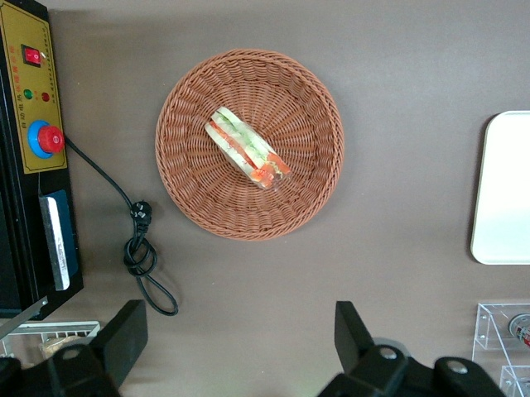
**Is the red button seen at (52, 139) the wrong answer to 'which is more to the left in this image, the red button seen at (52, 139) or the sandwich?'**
no

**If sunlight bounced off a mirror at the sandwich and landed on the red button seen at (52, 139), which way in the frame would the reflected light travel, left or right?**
left

